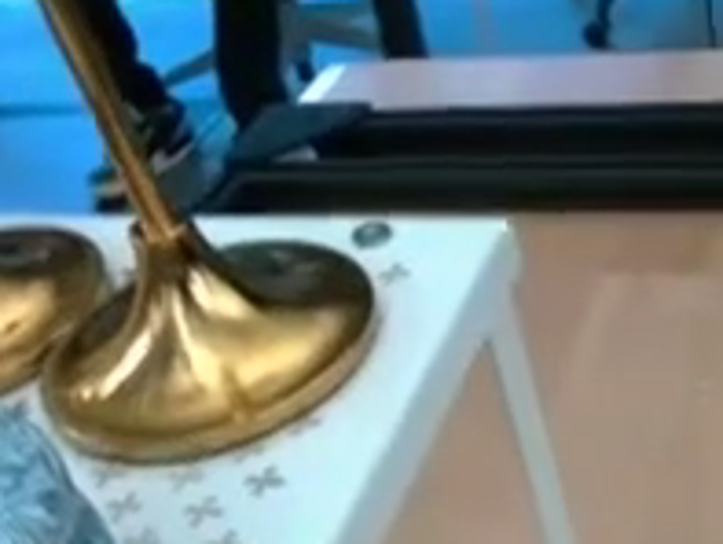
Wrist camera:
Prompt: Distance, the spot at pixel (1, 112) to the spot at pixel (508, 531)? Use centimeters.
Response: about 290.8 centimetres

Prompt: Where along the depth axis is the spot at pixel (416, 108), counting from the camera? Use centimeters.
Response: about 68.4 centimetres

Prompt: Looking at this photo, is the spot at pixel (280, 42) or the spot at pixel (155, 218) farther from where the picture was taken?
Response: the spot at pixel (280, 42)

